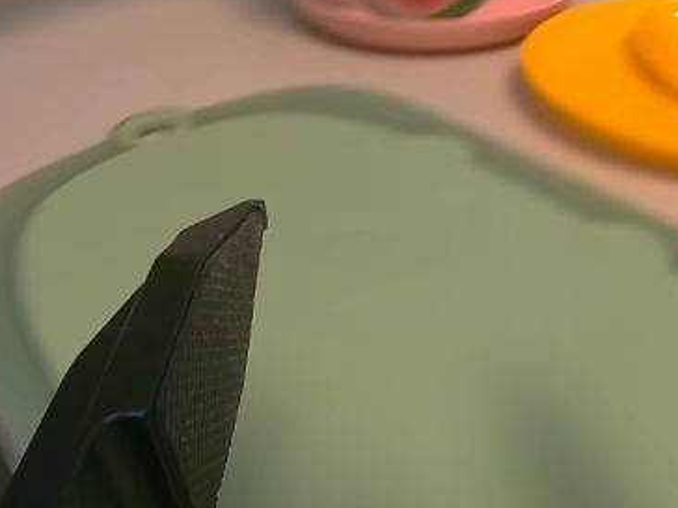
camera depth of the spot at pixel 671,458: 18.8 cm
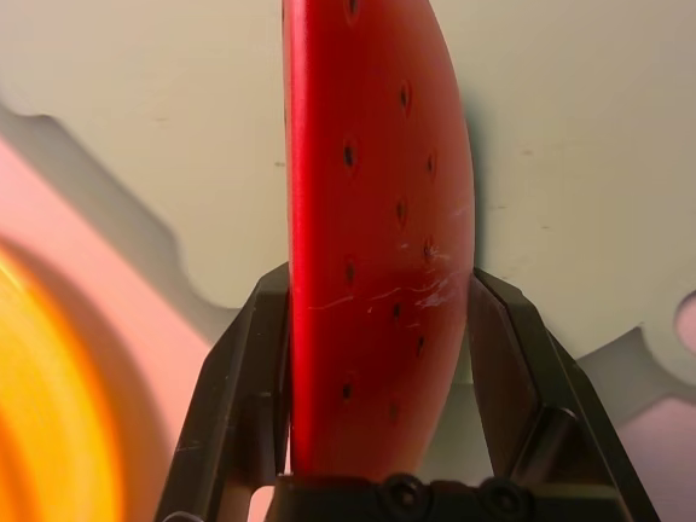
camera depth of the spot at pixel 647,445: 13.0 cm
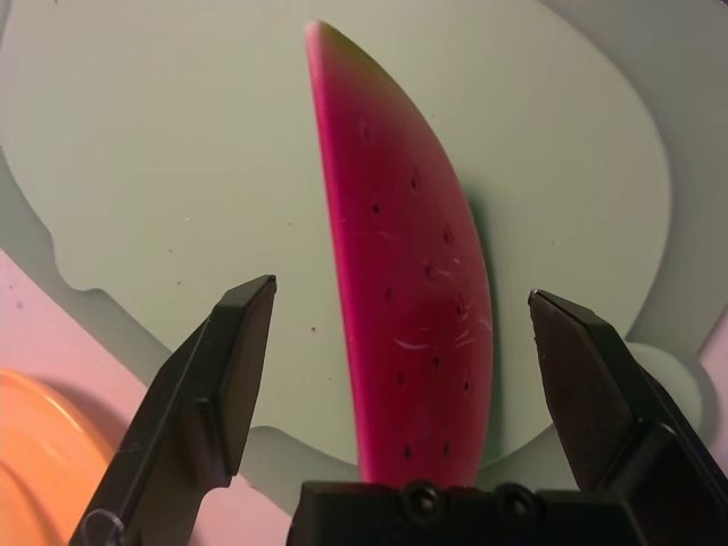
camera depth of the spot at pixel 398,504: 5.9 cm
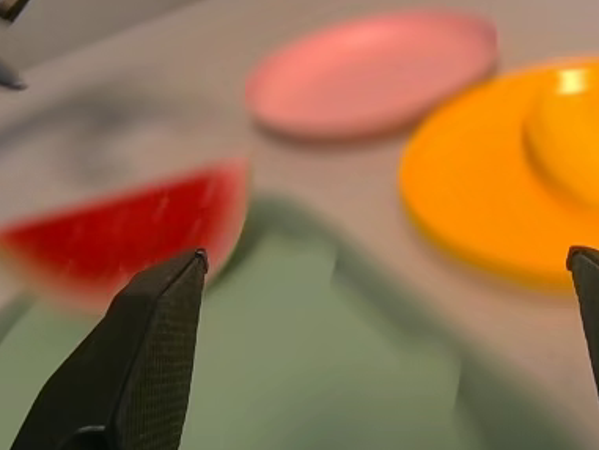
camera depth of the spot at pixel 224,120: 51.3 cm
